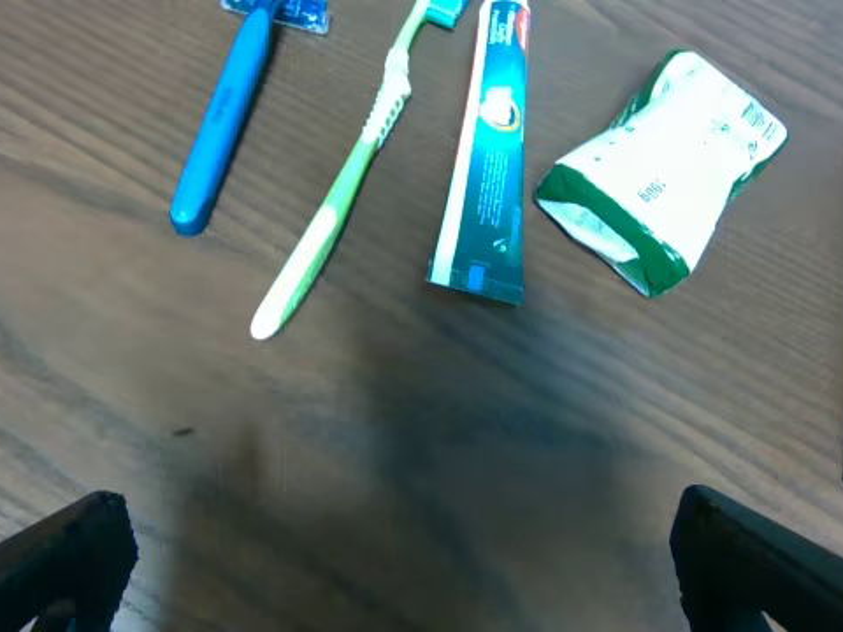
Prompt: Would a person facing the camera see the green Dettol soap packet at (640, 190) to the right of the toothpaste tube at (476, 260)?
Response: No

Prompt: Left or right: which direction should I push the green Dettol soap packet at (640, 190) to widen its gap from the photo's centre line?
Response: Right

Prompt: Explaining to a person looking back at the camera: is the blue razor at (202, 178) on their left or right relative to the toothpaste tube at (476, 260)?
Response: Right

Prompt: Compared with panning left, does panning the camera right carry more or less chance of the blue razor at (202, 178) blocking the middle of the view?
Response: Less

